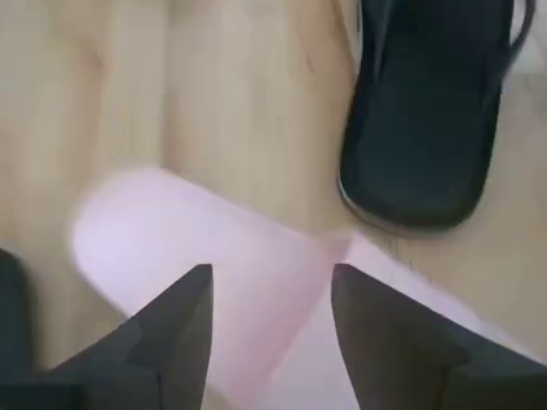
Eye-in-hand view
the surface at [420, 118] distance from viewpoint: 0.263 m
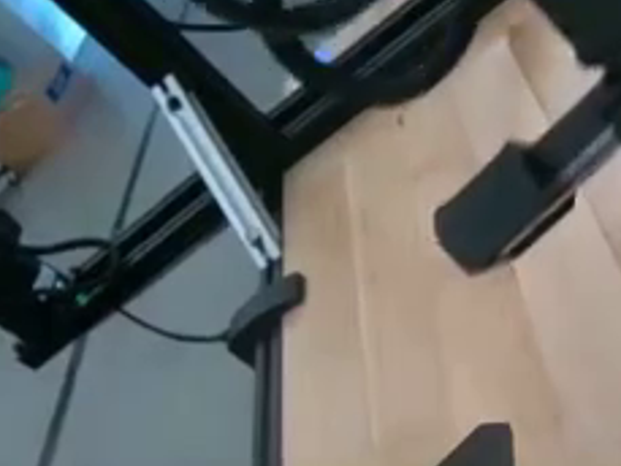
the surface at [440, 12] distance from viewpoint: 0.637 m
